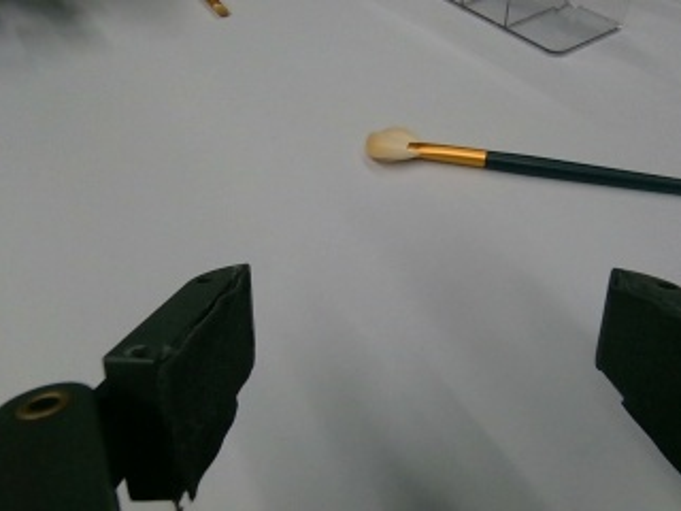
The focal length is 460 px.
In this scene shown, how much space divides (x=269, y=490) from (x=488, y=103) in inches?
7.93

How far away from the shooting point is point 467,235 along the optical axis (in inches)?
7.09

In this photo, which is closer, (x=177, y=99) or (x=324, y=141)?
(x=324, y=141)

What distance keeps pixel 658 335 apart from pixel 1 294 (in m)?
0.23

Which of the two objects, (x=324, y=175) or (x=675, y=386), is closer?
(x=675, y=386)

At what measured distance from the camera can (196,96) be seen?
274mm

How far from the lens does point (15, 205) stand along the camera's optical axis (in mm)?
232

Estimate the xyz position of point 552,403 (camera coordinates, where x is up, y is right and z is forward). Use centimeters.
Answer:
(-4.5, 6.4, 13.5)

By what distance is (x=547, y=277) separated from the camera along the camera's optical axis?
0.16 meters

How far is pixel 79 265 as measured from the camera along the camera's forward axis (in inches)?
7.90

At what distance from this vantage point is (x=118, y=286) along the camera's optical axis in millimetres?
189

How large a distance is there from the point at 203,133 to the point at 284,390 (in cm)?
15.5

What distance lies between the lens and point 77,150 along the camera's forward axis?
0.836 feet

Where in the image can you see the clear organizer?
(552, 22)

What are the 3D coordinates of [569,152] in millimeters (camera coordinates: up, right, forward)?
(47, 105, 203)

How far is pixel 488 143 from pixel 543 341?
4.13 inches

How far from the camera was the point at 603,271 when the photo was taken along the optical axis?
0.16 m

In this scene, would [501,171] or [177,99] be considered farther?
[177,99]
